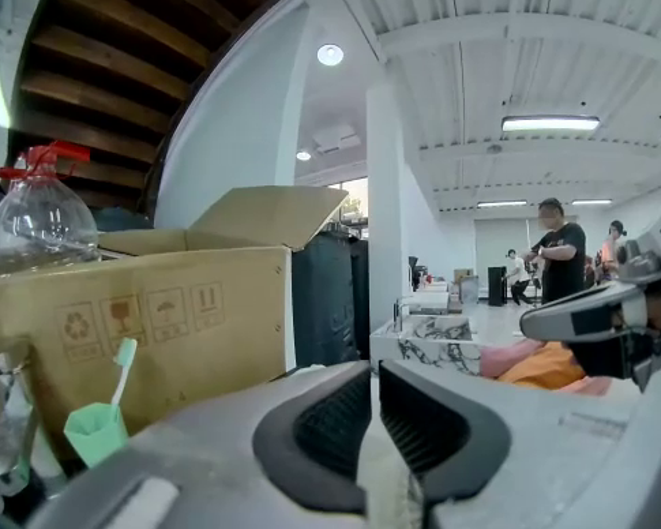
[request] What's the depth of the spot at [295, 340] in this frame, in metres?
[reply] Estimated at 0.963 metres.
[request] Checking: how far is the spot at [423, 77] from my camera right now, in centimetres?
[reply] It's about 134.9 centimetres away.
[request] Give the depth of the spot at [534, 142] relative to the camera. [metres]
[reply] Depth: 1.625 metres.
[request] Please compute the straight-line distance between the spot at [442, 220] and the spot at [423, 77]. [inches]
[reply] Looks like 148.6 inches.
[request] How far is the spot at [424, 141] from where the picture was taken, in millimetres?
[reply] Roughly 2374 millimetres from the viewpoint.
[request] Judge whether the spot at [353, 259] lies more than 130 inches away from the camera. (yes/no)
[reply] no
